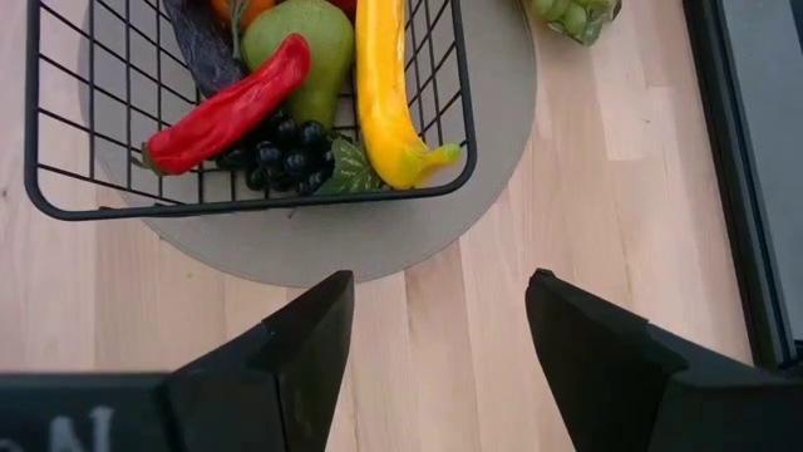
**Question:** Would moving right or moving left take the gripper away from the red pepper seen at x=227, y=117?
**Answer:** right

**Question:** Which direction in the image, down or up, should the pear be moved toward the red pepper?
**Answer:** down

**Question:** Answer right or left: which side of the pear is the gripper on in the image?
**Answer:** right

